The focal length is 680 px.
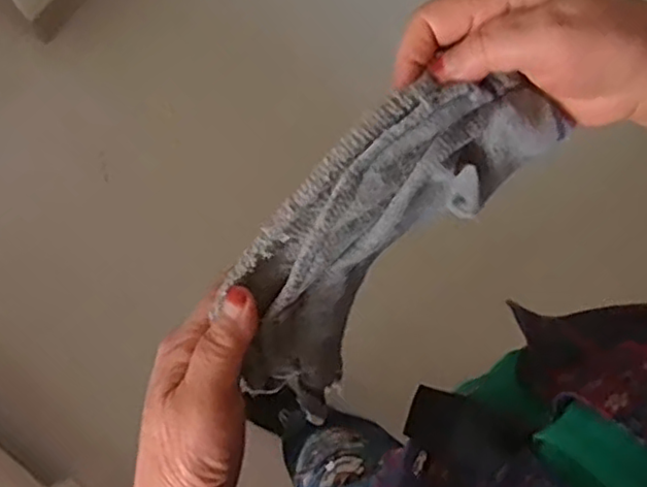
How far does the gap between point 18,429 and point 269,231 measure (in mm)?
1721

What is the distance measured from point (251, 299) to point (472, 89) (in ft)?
0.466

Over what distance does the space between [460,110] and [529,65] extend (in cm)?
3.7

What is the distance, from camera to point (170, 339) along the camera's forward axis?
1.094 feet

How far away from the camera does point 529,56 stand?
0.977ft

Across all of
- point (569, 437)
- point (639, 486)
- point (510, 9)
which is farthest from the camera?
point (510, 9)

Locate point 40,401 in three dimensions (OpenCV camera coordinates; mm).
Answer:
(-757, 424, 1831)

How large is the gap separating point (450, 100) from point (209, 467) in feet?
0.662

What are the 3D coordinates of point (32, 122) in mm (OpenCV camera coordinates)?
(-756, -314, 1776)

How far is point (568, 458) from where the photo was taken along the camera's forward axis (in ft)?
0.779

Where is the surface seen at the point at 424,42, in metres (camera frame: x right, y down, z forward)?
(0.048, -0.095, 0.323)

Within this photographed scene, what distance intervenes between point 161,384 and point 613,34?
254 millimetres

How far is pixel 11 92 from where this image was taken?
1720 mm

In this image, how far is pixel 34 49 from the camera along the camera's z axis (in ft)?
5.569

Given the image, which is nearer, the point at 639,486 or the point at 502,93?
the point at 639,486

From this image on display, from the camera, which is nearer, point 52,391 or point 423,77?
point 423,77

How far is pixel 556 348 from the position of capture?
14.81 inches

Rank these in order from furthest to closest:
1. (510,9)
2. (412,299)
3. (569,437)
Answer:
(412,299)
(510,9)
(569,437)

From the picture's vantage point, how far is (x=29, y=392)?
71.64 inches

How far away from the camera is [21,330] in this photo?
1.836 meters

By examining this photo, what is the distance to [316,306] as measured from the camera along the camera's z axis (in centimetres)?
34.9

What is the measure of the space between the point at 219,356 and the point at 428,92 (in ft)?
0.514

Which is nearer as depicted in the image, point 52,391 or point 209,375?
point 209,375
